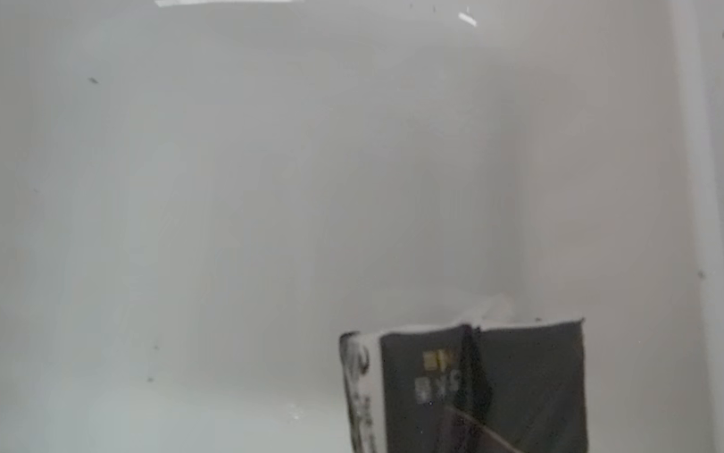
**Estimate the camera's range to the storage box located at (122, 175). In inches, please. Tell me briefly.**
Roughly 6.6 inches.

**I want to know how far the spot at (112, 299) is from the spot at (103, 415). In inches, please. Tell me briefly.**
~1.1 inches

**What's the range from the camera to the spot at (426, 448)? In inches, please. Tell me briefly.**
Roughly 3.5 inches.

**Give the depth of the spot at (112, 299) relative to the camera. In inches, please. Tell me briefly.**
Maybe 6.4 inches.

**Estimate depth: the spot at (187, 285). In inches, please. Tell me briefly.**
It's about 6.5 inches away.

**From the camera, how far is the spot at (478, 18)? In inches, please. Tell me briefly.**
About 7.1 inches from the camera.

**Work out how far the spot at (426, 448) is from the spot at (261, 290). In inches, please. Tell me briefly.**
Looks like 3.4 inches.

